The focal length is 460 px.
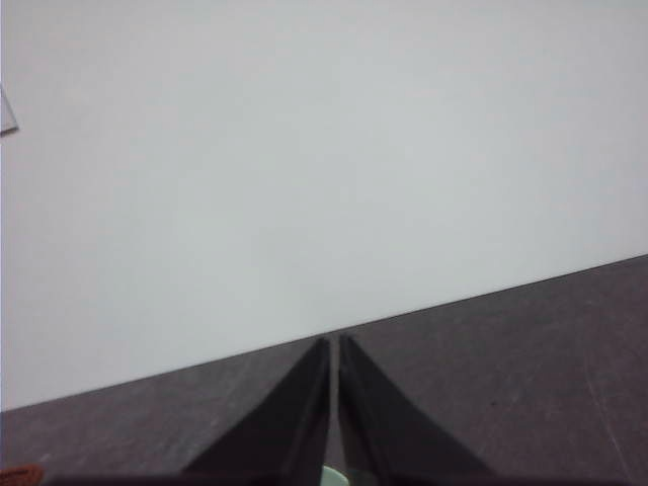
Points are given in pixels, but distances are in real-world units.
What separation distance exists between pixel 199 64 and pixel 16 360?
0.619 meters

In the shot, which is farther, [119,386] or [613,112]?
[119,386]

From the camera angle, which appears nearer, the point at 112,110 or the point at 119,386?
the point at 112,110

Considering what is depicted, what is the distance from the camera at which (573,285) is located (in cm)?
68.6

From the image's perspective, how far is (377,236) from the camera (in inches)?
28.70

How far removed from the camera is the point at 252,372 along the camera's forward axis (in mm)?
715

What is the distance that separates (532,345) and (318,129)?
418 mm

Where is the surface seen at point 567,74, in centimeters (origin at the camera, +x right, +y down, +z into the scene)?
(33.3, -23.7, 65.3)

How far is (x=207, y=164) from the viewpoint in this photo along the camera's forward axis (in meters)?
0.715

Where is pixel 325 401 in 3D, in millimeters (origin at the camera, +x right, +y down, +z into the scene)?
(-2, 35, 101)

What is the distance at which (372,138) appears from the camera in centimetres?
69.0

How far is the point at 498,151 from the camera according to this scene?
2.246 feet

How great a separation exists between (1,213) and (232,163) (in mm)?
399

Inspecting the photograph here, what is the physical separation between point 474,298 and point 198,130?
509 mm

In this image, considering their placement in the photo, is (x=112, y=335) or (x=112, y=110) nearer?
(x=112, y=110)

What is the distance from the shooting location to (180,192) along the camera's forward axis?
729 millimetres

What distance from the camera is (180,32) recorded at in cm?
67.0

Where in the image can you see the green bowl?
(334, 476)
